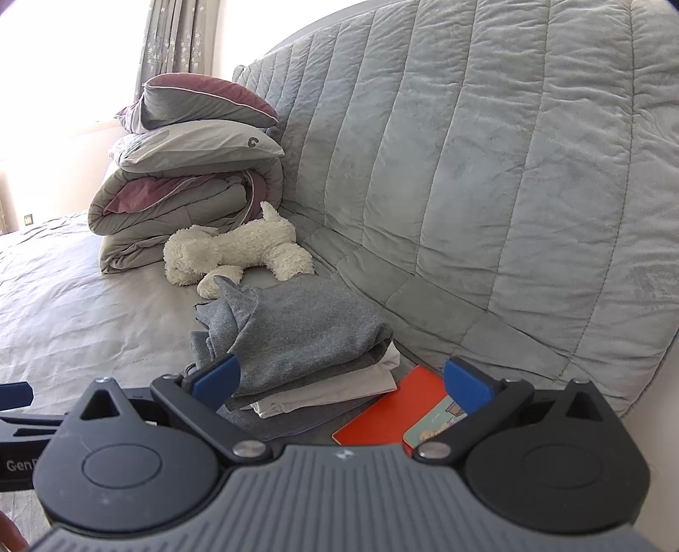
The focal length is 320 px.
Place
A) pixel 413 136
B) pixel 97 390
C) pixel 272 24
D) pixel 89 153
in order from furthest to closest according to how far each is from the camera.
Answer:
pixel 89 153 > pixel 272 24 > pixel 413 136 > pixel 97 390

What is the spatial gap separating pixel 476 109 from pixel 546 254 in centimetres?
23.3

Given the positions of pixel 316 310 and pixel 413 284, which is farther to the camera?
pixel 413 284

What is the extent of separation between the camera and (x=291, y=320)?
12.71 inches

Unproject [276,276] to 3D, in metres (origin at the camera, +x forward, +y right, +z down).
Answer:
(0.597, -0.127, -0.010)

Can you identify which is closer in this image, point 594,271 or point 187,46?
point 594,271

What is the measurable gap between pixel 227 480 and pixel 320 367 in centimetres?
23.1

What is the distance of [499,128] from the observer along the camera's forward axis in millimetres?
353

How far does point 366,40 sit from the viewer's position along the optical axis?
1.809ft

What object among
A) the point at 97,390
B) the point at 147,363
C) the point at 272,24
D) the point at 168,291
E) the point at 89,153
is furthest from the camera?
the point at 89,153

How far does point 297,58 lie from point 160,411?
103.5cm

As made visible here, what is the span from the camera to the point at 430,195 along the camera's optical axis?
0.45 meters

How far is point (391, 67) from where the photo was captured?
1.671 ft

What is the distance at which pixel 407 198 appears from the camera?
49.0 cm

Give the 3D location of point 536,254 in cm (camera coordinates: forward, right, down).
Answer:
(32.6, 23.1, -3.2)

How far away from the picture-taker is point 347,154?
0.61m

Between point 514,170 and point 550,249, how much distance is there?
0.362 ft

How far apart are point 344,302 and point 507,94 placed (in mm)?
364

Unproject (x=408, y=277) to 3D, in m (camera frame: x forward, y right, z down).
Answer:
(0.499, 0.106, -0.006)

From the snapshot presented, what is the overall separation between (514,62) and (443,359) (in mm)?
436

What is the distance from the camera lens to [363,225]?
0.59 m

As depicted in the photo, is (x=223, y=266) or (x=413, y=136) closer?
(x=413, y=136)

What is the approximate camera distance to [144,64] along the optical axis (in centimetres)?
150.3
